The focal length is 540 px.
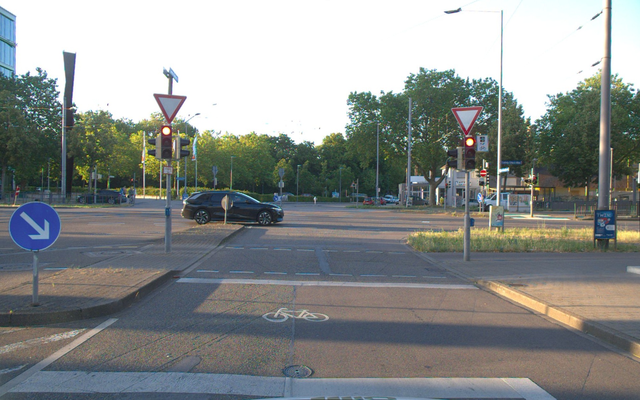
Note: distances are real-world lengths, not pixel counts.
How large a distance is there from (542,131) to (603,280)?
7183 centimetres

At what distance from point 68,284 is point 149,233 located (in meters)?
12.6

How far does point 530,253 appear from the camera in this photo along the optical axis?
15711mm

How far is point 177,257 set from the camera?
43.1 feet

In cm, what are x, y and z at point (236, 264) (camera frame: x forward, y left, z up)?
(1229, 202, -148)

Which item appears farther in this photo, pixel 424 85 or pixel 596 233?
pixel 424 85

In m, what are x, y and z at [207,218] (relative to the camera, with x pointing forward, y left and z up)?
(25.62, 5.61, -0.98)

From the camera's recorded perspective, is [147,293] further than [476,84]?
No

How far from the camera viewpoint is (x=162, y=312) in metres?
7.25

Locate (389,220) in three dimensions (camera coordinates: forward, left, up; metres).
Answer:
(31.01, -3.70, -1.32)

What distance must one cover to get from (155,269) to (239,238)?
8.30 meters

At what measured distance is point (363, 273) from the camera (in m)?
11.7

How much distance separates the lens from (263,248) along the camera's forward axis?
51.8 ft

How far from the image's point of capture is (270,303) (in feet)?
26.4

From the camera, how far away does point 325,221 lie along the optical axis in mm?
29080

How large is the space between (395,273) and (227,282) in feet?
12.4

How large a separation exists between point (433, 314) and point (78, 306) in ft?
15.4

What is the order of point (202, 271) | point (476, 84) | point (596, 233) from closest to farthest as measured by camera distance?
point (202, 271) → point (596, 233) → point (476, 84)

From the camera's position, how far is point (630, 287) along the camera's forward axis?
30.2 ft

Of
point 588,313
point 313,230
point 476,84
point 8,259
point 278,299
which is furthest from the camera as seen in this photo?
point 476,84

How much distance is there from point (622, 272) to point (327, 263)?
6.44 m

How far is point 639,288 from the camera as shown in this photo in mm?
9144

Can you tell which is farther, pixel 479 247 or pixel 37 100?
pixel 37 100
